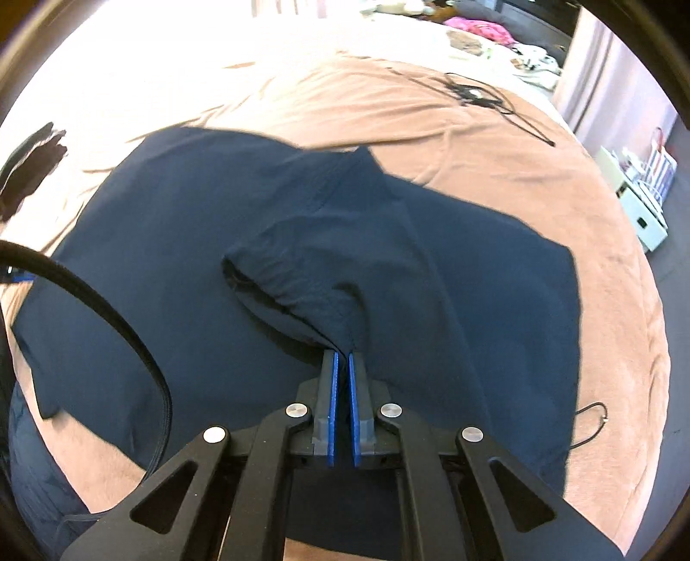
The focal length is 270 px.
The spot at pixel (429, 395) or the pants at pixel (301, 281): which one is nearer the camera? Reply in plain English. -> Of the spot at pixel (429, 395) and the pants at pixel (301, 281), nearest the camera position is the spot at pixel (429, 395).
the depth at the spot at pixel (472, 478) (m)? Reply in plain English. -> Measured from the camera, the spot at pixel (472, 478) is 0.049 meters away.
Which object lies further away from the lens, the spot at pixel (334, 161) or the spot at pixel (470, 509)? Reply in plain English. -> In this photo, of the spot at pixel (334, 161) and the spot at pixel (470, 509), the more distant one is the spot at pixel (334, 161).
